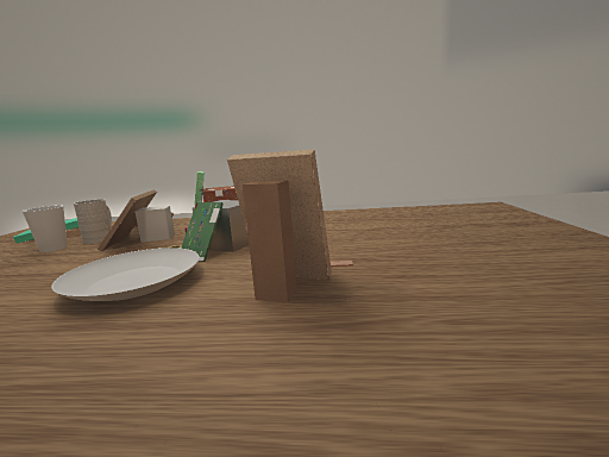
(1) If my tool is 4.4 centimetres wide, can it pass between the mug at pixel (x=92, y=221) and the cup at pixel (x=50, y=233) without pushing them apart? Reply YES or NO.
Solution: NO
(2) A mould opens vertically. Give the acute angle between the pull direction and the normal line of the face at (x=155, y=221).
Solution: 90°
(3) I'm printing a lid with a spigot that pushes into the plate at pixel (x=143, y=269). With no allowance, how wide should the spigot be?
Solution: 21.4 centimetres
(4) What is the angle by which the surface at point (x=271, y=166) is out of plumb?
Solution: 16°
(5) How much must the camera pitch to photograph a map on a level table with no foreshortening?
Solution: 76°
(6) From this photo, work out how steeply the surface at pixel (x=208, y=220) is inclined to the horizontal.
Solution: 55°
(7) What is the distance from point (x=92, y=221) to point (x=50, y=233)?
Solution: 9.0 centimetres
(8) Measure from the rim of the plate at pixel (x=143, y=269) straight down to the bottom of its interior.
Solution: 2.5 centimetres
